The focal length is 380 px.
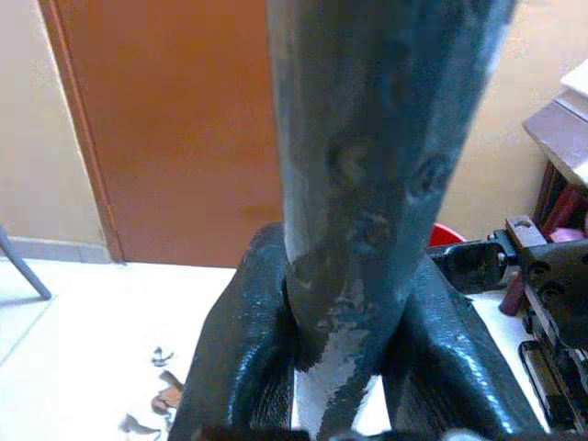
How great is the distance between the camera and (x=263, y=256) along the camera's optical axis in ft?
0.228

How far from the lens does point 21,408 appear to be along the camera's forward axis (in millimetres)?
833

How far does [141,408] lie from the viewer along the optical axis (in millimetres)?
831

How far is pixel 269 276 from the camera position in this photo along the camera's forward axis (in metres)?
0.066

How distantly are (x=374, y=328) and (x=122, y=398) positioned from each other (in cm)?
98.0

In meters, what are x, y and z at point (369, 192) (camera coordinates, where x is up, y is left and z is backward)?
(0.004, -0.011, -0.054)

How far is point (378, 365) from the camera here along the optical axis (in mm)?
69

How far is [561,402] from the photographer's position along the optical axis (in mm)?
126

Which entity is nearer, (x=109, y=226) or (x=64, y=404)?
(x=64, y=404)

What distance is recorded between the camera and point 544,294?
13.2 centimetres

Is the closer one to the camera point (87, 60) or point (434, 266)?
point (434, 266)

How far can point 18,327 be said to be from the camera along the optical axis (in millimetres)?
999

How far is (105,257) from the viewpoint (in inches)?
47.61

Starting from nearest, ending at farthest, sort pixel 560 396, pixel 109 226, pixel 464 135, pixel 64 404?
pixel 464 135 → pixel 560 396 → pixel 64 404 → pixel 109 226

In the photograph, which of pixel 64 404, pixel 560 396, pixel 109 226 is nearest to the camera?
pixel 560 396

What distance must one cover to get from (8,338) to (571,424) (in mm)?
1220

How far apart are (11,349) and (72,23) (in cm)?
81.8

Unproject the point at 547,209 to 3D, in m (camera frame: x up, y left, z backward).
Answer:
(0.034, -0.684, -1.011)

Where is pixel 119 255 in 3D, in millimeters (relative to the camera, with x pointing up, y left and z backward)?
(-109, 574, -1204)

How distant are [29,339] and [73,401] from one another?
0.249 m

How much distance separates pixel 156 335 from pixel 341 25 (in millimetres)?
1082

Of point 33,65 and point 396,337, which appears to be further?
point 33,65

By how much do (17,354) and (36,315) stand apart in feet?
0.404
